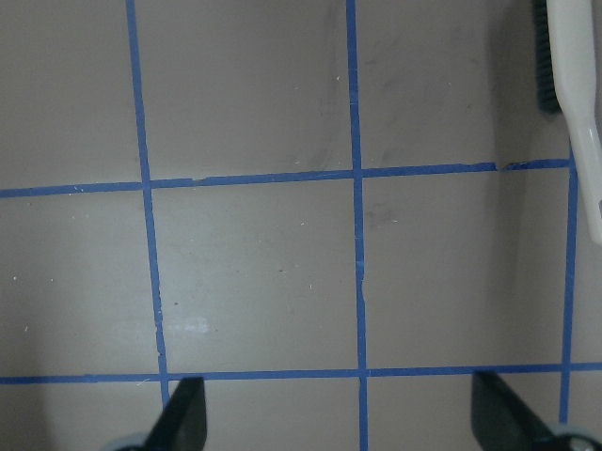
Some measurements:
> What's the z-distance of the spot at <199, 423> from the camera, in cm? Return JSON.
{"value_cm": 13.8}
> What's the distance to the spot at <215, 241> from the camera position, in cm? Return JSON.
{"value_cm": 51.3}
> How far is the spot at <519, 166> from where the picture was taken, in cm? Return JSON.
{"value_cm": 48.3}
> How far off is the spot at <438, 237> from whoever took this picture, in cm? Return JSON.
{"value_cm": 49.9}
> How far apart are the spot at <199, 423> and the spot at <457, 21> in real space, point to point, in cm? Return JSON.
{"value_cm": 47.6}
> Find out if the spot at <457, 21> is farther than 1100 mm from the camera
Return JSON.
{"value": false}
